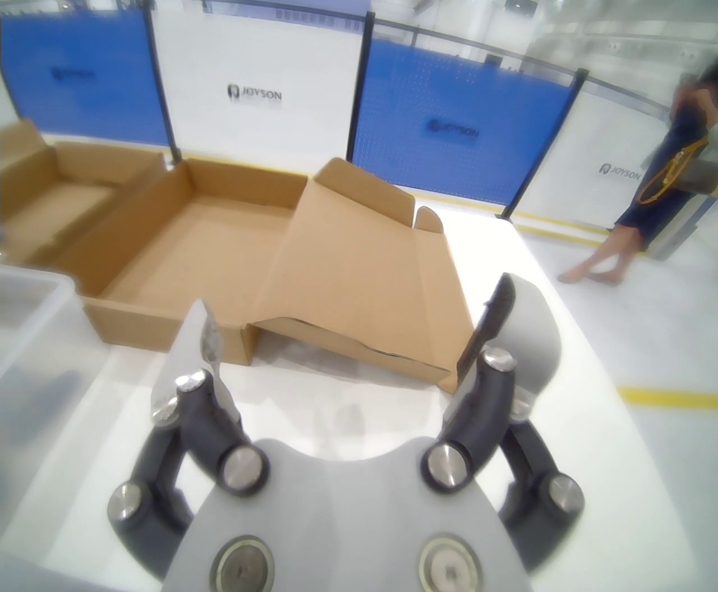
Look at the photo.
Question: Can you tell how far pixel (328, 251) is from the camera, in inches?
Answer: 14 in.

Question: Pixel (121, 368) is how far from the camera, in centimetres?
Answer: 26 cm.

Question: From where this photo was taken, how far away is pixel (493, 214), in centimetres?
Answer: 250 cm.

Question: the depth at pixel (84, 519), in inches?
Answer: 7 in.

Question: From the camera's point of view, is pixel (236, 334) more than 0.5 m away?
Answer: No.

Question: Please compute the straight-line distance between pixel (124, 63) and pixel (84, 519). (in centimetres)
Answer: 289 cm.

